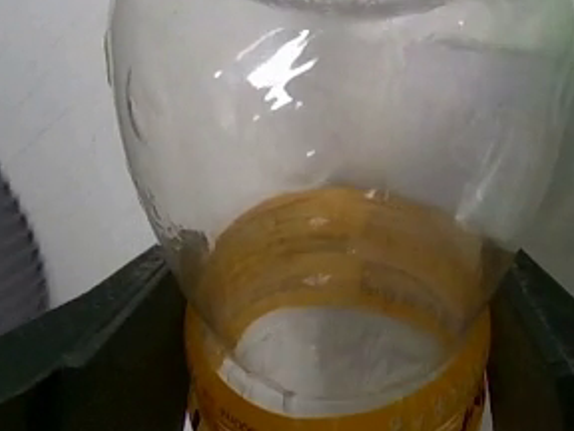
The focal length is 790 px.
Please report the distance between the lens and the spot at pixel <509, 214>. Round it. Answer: 15 centimetres
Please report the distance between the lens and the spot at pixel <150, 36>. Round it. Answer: 16 centimetres
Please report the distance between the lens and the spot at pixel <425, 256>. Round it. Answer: 12 centimetres
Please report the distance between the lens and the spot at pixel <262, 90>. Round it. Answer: 14 centimetres
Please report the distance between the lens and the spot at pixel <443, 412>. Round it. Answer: 12 centimetres
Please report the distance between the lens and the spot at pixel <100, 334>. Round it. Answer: 10 centimetres
